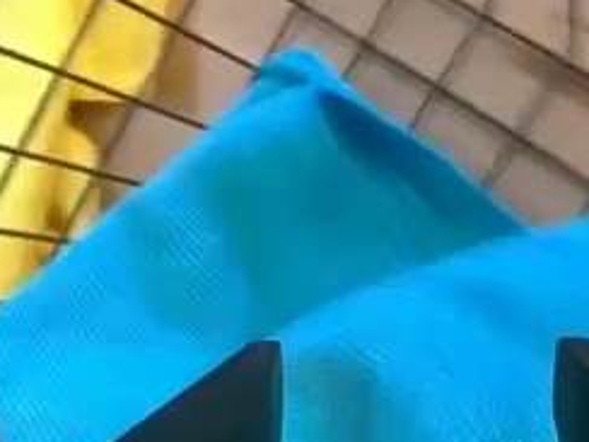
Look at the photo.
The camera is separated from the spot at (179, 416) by 7.9 centimeters.
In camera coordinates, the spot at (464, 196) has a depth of 20.8 centimeters.
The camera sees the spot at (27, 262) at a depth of 26.8 centimeters.
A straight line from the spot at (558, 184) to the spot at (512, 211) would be 1.5 centimeters long.
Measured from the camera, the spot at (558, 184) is 21.9 centimeters away.
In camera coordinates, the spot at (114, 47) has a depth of 28.8 centimeters.
